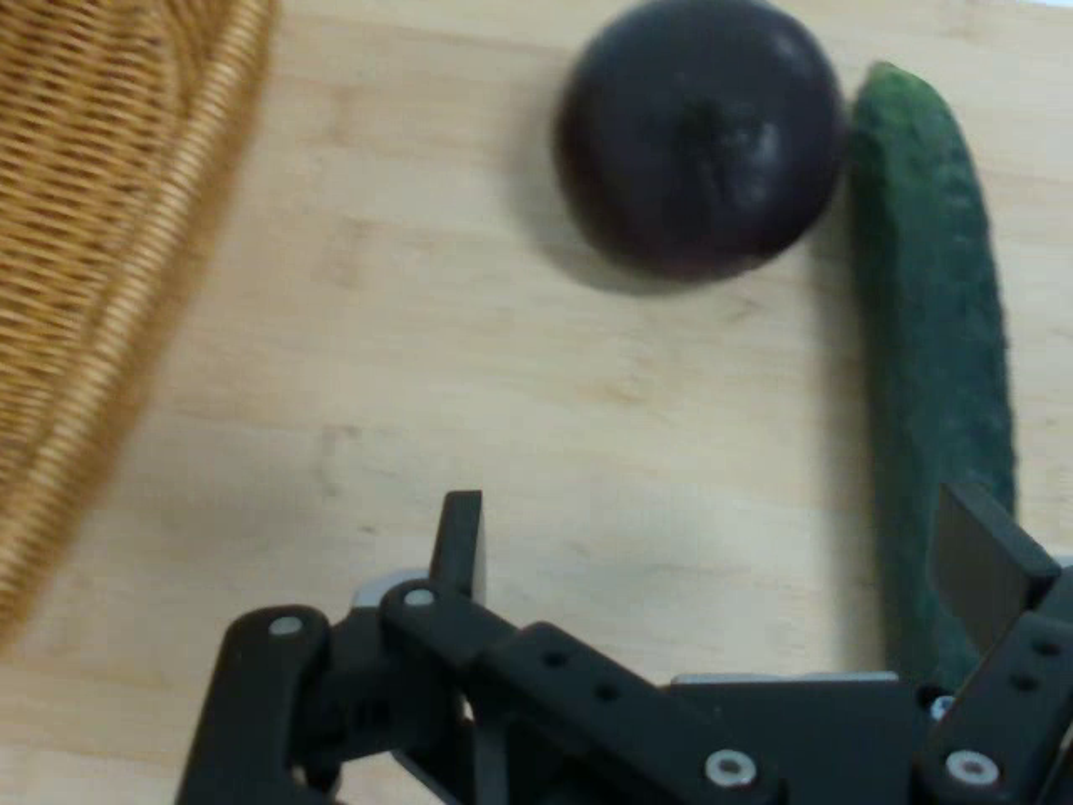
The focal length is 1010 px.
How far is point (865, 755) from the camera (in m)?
0.105
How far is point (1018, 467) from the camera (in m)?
0.285
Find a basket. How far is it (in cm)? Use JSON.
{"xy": [101, 252], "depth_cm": 31.4}
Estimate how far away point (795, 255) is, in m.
0.329
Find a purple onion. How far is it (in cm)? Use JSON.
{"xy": [703, 136], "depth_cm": 27.3}
